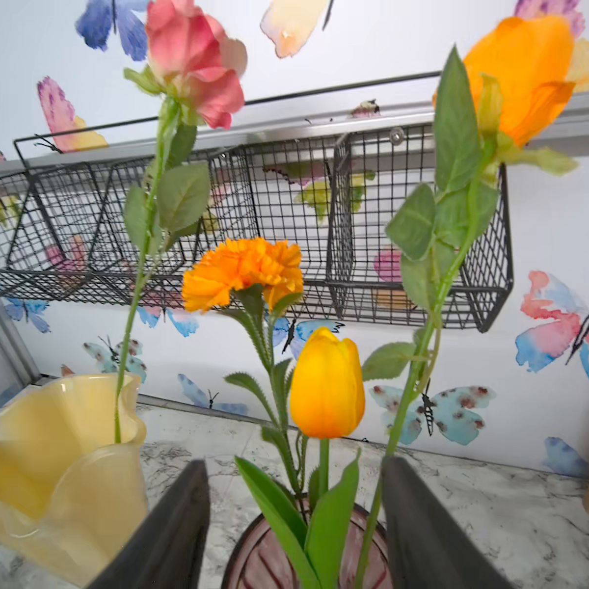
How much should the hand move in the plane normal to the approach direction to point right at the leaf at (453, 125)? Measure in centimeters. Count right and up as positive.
[+7.9, +8.4]
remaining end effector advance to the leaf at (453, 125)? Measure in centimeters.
11.5
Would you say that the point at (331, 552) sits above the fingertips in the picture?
no
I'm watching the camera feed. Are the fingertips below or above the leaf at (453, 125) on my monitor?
below
